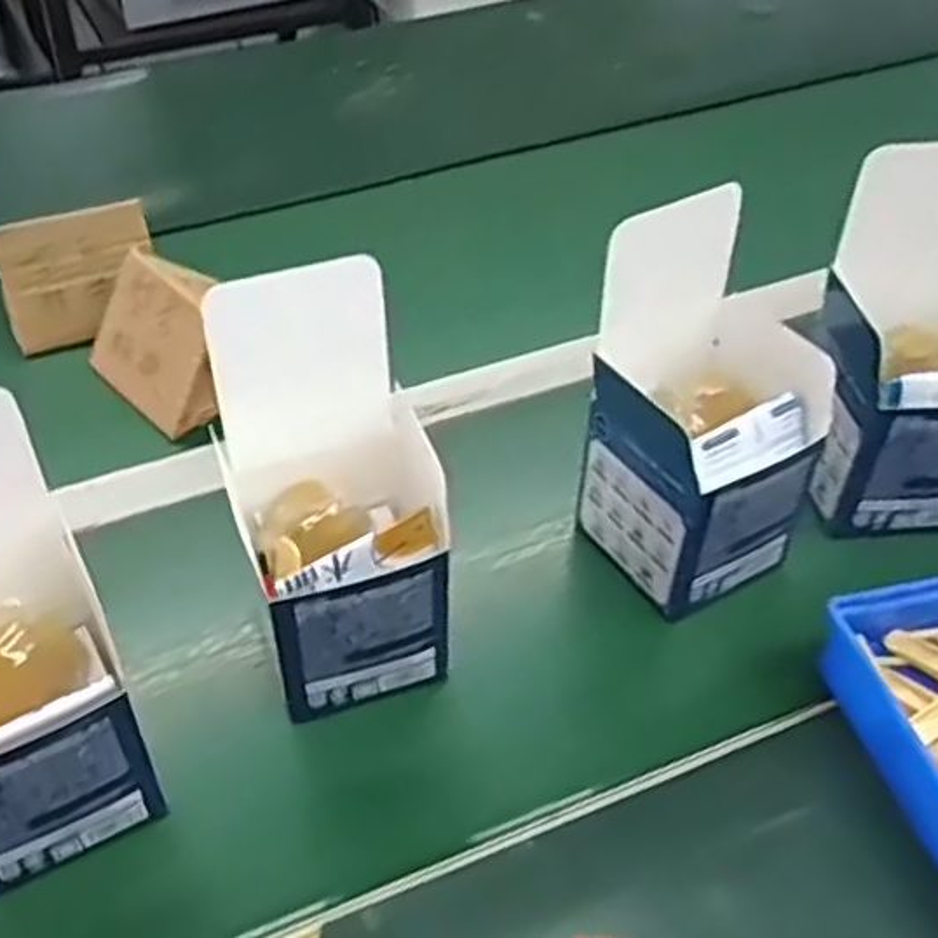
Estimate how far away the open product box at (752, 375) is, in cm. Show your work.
Opposite edges: (731, 181), (683, 616)
Actual size ≈ 21.3 cm
Apparent size = √((731 − 683)² + (616 − 181)²) = 438 px
Focal length ≈ 1010 px
Depth = focal length × actual size / apparent size = 1010 × 21.3 / 438 = 49.1 cm
